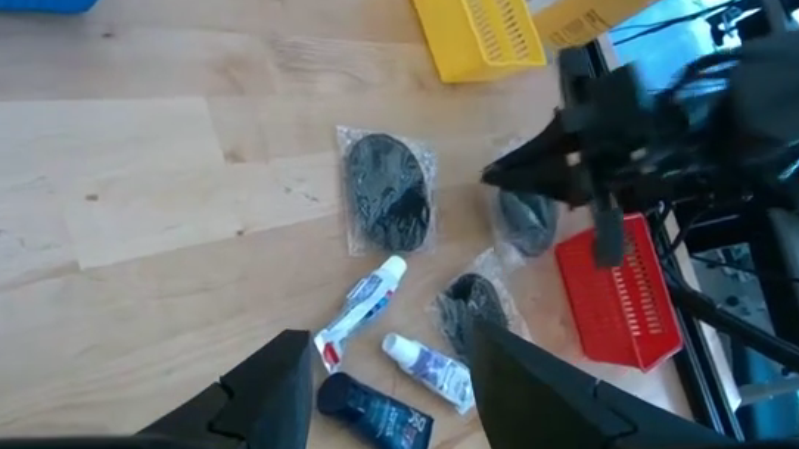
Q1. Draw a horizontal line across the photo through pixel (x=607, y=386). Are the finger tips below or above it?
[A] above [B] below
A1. [A]

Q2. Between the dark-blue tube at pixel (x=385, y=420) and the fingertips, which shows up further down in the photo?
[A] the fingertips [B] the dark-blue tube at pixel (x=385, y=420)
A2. [B]

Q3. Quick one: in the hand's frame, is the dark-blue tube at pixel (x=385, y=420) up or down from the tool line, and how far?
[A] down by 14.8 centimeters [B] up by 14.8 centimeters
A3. [A]

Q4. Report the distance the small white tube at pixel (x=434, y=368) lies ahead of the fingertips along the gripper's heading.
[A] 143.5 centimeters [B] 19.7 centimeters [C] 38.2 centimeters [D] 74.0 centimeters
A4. [B]

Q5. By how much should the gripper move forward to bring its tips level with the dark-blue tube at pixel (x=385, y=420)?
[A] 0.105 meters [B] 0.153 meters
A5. [B]

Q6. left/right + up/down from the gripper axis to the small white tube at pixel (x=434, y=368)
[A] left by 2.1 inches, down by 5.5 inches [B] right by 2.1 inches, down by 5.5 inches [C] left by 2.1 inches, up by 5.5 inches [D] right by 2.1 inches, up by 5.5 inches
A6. [B]

